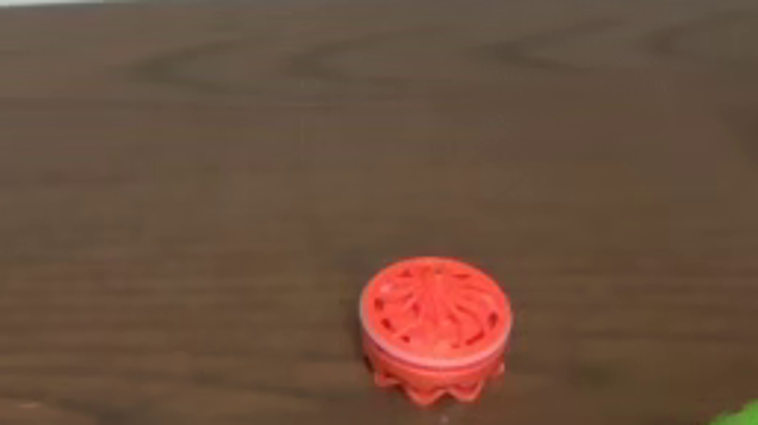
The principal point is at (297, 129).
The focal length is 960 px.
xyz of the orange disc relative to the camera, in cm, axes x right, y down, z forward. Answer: (4.5, 6.1, 33.2)
